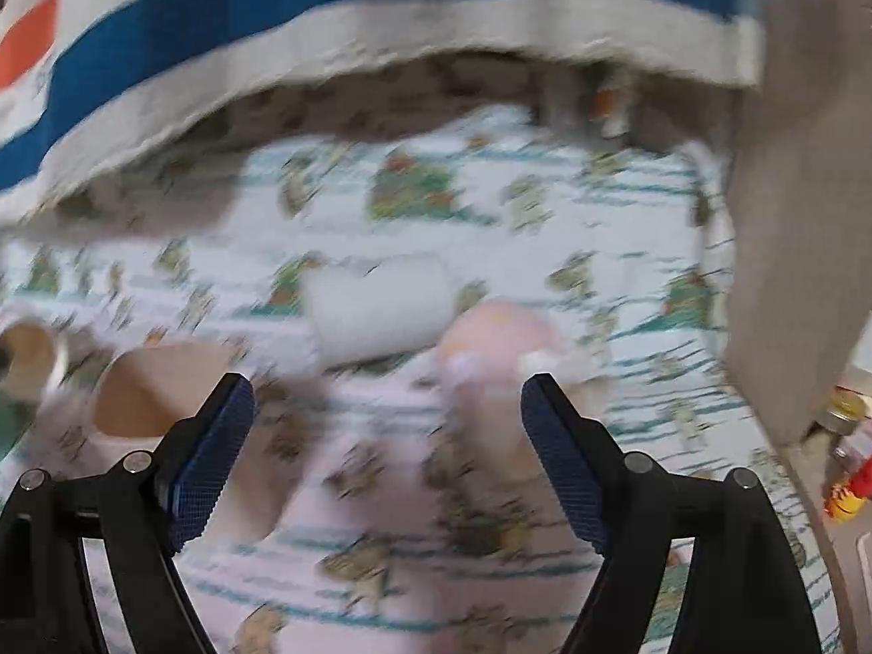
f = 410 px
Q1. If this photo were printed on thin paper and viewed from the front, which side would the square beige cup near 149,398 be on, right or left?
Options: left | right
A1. left

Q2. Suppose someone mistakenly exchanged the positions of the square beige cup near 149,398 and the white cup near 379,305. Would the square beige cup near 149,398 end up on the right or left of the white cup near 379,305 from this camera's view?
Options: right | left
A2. right

